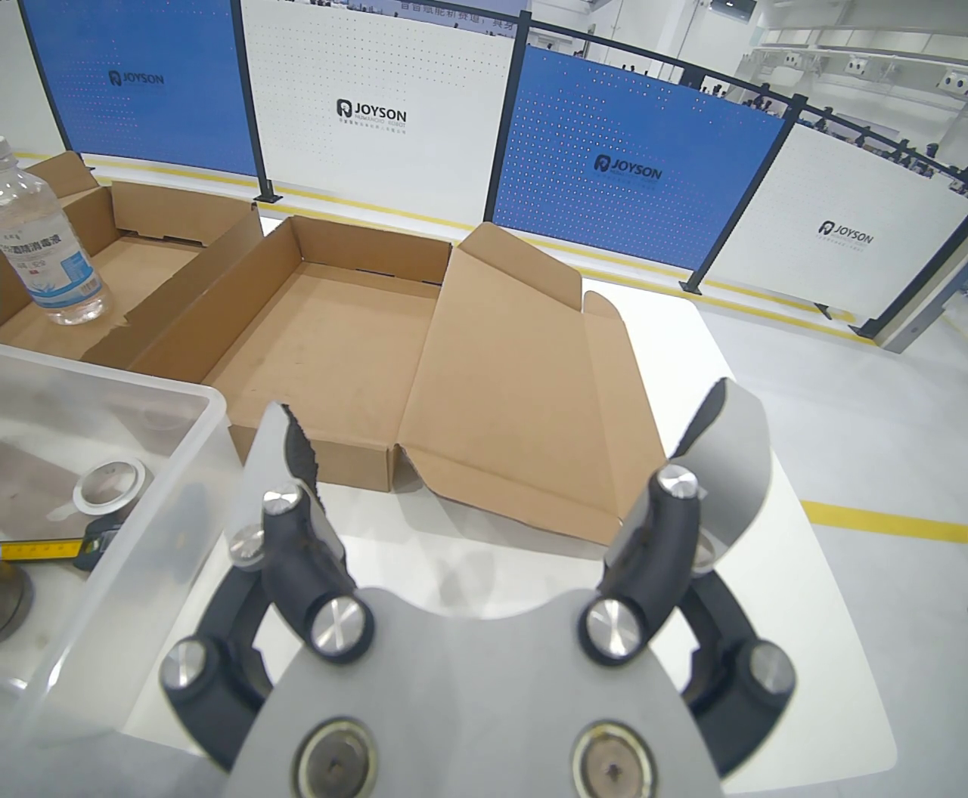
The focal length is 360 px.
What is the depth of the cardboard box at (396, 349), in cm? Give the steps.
True span ≈ 48.1 cm
Edges: (192, 304), (648, 406)
Apparent span = √((648 − 192)² + (406 − 304)²) = 467 px
Distance = focal length × true span ÷ apparent span = 360 × 48.1 ÷ 467 = 37.1 cm
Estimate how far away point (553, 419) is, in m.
0.351
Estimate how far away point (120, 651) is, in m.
0.166
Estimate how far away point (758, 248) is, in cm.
223.9
